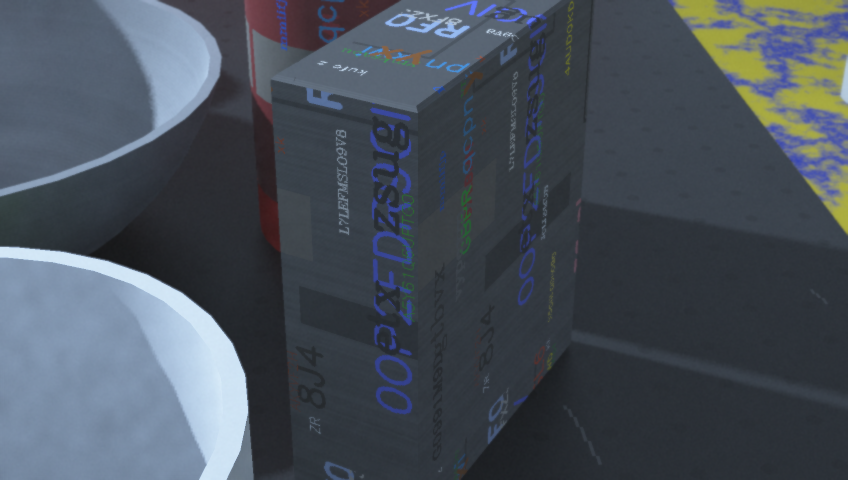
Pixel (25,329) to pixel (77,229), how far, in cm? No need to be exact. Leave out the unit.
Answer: 11
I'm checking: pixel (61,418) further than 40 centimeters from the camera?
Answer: no
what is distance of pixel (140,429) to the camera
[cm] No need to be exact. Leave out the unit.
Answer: 20
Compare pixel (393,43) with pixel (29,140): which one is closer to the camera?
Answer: pixel (393,43)
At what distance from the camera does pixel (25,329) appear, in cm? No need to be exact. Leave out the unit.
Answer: 19
